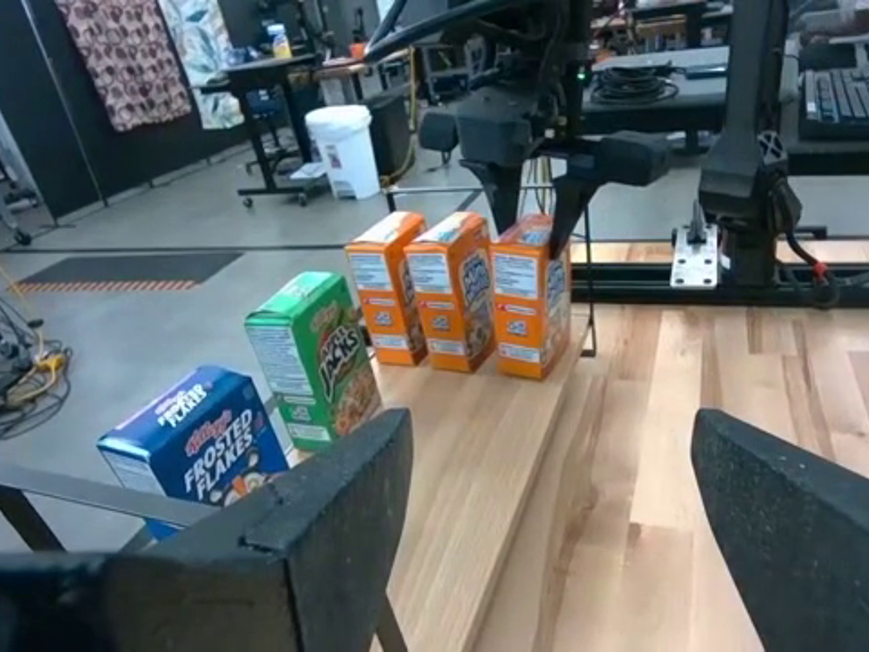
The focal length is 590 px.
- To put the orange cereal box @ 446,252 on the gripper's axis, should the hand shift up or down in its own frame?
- Down.
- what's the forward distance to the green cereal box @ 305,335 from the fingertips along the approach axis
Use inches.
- 11.2 inches.
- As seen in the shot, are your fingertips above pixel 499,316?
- No.
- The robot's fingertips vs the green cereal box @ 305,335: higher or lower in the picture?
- Lower.
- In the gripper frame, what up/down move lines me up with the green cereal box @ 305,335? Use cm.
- 8.7 centimeters down.
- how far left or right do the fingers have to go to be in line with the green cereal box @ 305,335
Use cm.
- 14.8 centimeters left.
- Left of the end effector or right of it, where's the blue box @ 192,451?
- Left.
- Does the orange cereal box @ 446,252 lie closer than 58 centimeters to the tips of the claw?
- Yes.
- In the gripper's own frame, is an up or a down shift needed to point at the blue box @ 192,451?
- Down.
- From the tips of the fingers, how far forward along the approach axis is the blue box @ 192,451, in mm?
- 170 millimeters.
